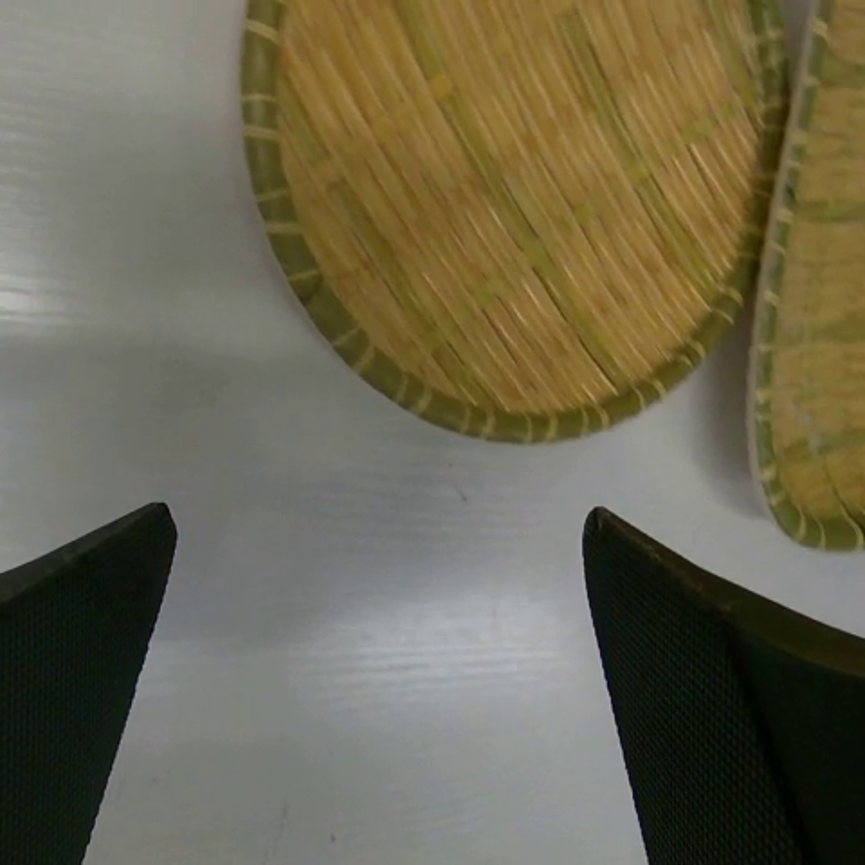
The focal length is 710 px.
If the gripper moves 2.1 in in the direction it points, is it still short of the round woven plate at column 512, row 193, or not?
yep

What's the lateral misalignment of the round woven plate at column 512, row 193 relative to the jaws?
right: 1.5 in

